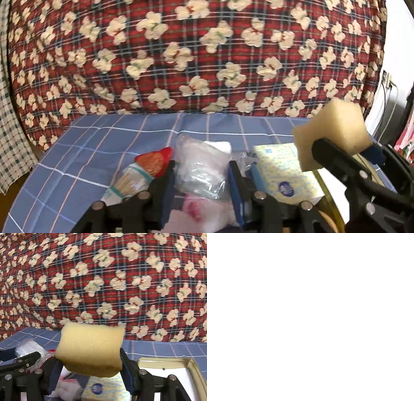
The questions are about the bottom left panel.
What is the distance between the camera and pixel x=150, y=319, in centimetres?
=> Close to 42.5 cm.
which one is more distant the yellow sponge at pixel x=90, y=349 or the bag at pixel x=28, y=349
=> The bag is further away.
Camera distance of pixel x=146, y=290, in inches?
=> 15.0 in from the camera.
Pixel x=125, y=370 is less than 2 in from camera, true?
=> no
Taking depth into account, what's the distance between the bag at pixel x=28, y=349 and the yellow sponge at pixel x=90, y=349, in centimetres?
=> My estimate is 12.7 cm.
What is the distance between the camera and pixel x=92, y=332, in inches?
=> Its depth is about 3.9 in.
